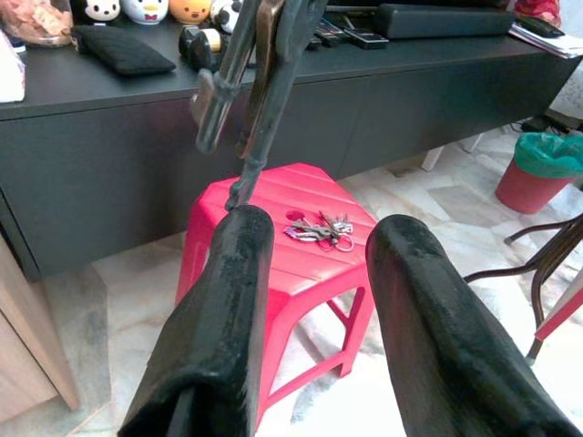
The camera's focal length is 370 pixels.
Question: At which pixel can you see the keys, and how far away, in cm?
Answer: 319,229, 59.8 cm

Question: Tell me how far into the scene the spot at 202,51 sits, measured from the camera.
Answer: 66.9 cm

